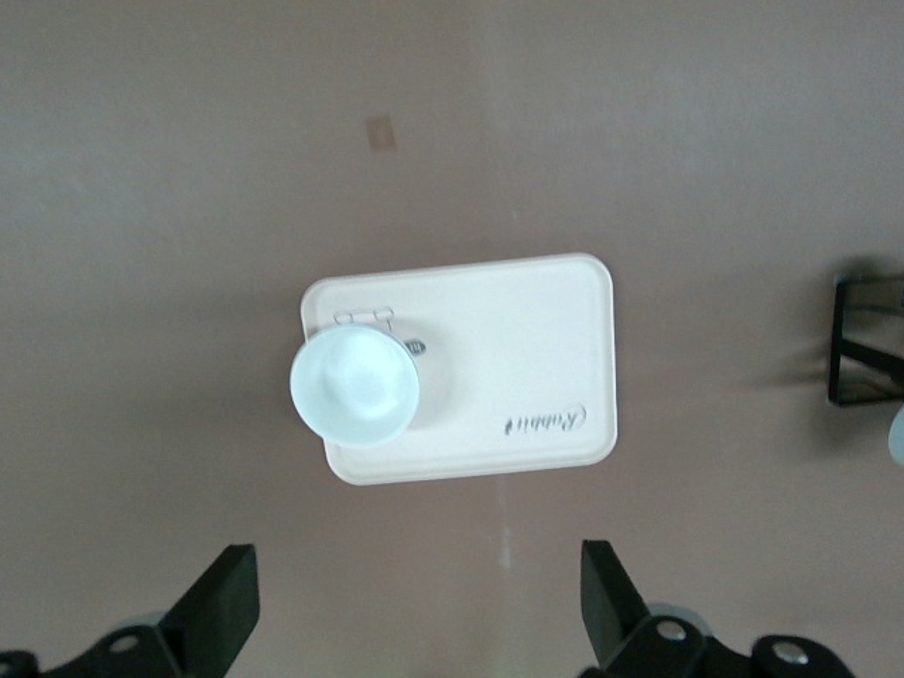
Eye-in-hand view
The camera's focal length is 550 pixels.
check: width of the white bowl located at <353, 377> < 0.3m?
[A] Yes
[B] No
Answer: [A] Yes
